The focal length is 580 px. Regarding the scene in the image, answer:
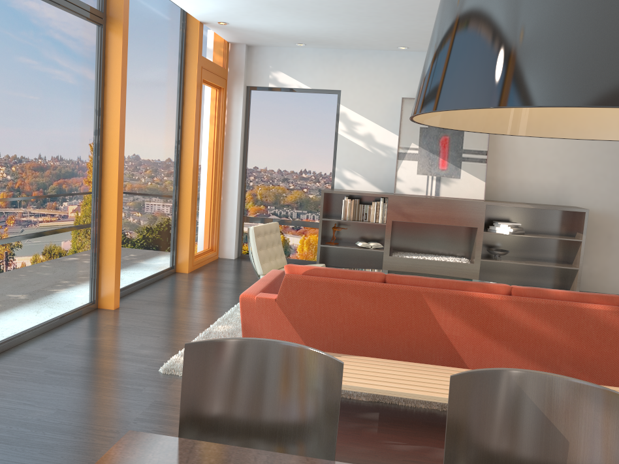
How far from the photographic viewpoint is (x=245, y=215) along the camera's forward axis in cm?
878

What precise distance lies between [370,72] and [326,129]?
1.01 m

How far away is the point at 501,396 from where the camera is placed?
168 cm

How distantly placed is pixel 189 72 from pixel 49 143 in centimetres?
291

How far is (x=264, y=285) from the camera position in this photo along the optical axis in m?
4.09

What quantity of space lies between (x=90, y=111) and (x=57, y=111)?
1.68ft

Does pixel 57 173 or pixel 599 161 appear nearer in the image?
pixel 57 173

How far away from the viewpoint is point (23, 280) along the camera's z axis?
174 inches

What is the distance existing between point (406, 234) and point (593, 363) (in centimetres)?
427

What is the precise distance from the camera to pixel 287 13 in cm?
640

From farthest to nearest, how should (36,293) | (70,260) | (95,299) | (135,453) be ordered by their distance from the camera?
(95,299), (70,260), (36,293), (135,453)

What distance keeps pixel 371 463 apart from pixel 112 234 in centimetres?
345

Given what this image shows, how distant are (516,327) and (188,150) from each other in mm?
4905

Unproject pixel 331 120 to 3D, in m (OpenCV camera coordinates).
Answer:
(0.32, -1.63, 8.42)

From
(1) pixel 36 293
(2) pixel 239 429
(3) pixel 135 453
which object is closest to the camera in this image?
(3) pixel 135 453

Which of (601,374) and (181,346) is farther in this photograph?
(181,346)

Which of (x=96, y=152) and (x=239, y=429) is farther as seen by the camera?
(x=96, y=152)

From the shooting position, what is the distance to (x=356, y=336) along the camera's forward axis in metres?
3.73

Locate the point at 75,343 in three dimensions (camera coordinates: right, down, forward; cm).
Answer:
(-182, 87, 449)

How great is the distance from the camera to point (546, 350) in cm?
354

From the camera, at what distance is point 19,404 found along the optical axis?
3.37m

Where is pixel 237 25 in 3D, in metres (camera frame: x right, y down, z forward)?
(-0.89, -2.56, 7.13)

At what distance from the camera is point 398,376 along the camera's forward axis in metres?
3.28
